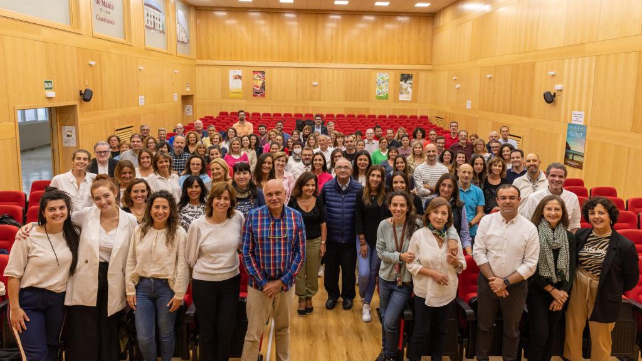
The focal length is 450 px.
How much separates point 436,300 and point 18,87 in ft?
27.0

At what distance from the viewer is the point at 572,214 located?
4918mm

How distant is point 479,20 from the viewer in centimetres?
1532

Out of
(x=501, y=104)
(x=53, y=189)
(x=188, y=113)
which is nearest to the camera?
(x=53, y=189)

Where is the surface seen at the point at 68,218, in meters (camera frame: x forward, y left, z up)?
(3.54, 1.96, -0.30)

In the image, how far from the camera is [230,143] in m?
8.10

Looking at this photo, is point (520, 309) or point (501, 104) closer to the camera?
point (520, 309)

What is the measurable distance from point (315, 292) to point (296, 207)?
3.57 ft

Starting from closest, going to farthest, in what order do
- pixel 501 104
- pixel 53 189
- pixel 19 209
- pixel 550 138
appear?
pixel 53 189 → pixel 19 209 → pixel 550 138 → pixel 501 104

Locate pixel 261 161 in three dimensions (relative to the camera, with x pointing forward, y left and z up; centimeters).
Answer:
(584, 77, 25)

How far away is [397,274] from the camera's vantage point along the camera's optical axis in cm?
411

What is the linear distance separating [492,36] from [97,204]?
13800mm

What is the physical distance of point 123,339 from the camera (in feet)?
12.8

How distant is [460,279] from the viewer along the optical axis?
14.6 ft

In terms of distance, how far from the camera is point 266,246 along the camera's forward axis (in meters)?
3.77

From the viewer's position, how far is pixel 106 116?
11805 millimetres

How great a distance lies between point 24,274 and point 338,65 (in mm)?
18447

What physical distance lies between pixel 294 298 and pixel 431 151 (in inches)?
113

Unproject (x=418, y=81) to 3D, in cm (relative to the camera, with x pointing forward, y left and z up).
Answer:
(2066, -443, 452)

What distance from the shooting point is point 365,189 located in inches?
202

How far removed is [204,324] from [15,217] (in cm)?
372

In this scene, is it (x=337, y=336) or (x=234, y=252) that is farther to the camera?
(x=337, y=336)

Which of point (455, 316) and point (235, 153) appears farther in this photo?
point (235, 153)
